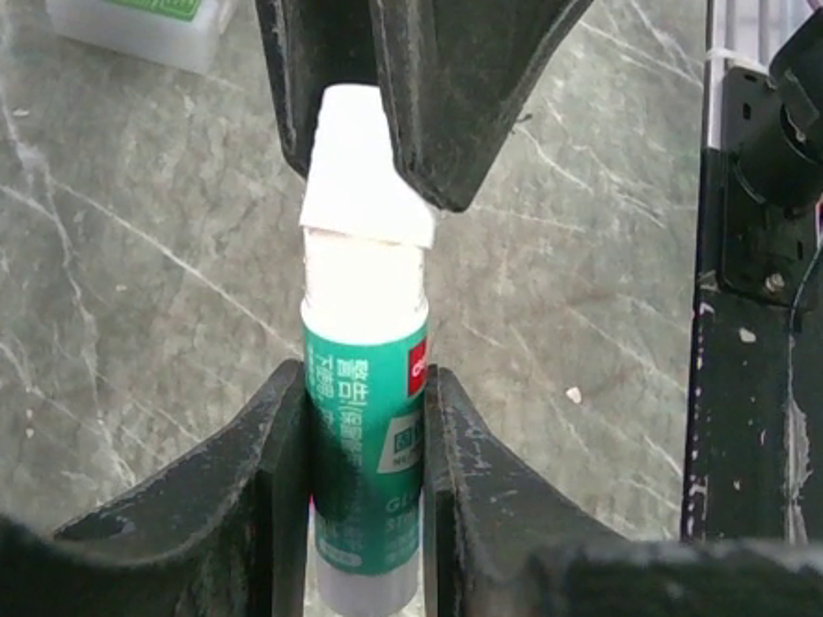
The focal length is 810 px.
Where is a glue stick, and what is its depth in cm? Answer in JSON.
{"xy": [367, 224], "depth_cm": 11.0}
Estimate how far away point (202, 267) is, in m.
0.48
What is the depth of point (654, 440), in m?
0.48
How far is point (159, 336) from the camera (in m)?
0.46
